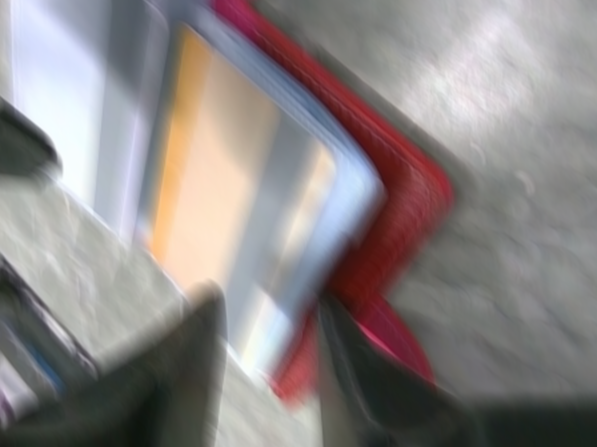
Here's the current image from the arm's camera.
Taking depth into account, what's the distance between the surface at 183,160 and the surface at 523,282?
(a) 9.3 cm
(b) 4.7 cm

a

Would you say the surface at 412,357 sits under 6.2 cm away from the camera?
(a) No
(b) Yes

a

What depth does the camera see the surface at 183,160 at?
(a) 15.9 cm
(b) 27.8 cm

a

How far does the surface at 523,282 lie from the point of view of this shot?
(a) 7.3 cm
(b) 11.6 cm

b

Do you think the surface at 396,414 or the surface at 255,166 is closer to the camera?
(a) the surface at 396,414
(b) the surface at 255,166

a

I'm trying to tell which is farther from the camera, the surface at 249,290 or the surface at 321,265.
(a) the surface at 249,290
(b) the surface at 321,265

a

